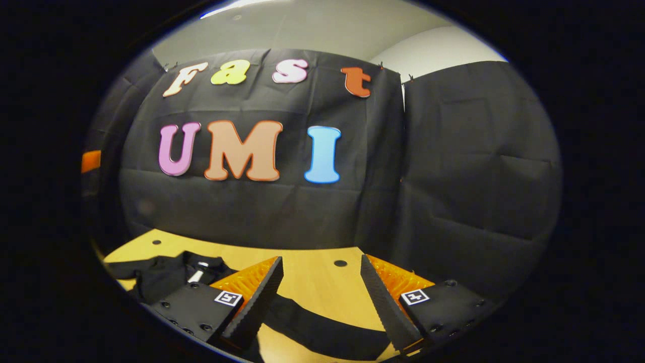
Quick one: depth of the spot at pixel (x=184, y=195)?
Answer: 61.4 centimetres
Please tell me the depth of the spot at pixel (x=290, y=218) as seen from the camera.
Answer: 73.9 centimetres
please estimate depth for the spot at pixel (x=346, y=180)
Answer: 77.1 centimetres
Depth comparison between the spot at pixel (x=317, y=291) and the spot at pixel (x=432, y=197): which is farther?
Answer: the spot at pixel (x=432, y=197)
